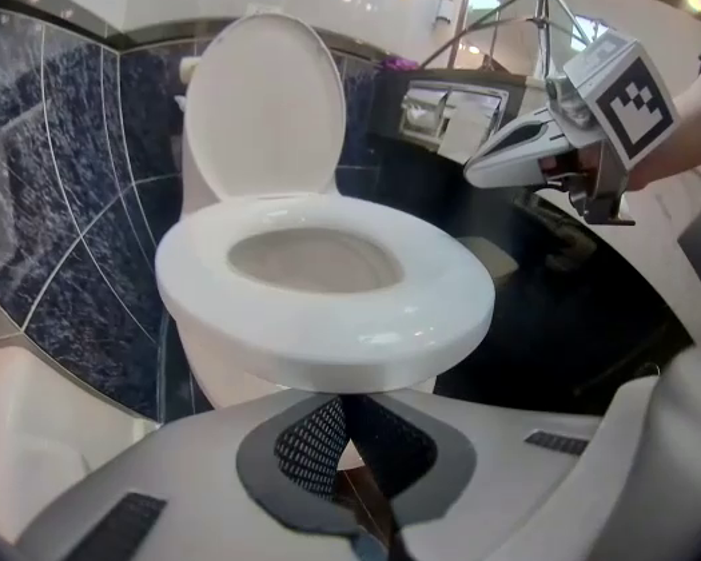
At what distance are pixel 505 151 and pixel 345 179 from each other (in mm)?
732

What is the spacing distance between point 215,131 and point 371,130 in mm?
562

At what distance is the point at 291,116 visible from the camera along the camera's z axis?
36.8cm

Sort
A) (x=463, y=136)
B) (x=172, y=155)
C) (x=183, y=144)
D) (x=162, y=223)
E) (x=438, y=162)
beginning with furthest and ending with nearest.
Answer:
(x=438, y=162) → (x=162, y=223) → (x=172, y=155) → (x=463, y=136) → (x=183, y=144)

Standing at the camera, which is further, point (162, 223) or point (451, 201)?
point (451, 201)

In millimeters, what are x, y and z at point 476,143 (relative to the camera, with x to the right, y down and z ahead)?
(288, -312, 365)

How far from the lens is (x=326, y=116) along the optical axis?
0.398m

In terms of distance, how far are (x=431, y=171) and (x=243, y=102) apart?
750 millimetres

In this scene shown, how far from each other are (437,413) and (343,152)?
0.843 metres

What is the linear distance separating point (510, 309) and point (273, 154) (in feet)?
3.115

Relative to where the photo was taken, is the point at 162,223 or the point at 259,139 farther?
the point at 162,223

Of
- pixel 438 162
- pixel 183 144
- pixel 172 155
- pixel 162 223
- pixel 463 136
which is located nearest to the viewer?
pixel 183 144

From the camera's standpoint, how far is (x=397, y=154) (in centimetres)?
79.4

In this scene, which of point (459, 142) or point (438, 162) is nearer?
point (459, 142)

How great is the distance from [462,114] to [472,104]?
0.032 m

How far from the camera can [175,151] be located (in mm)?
429

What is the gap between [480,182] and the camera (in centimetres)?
16.4

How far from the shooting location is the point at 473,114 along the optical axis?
1.128 feet

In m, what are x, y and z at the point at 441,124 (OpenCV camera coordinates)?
(0.239, -0.405, 0.422)

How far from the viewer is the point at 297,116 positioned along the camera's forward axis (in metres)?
0.372

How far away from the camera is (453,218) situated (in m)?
0.789

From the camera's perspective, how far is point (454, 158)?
0.422m

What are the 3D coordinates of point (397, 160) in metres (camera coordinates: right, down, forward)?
(0.212, -0.537, 0.815)
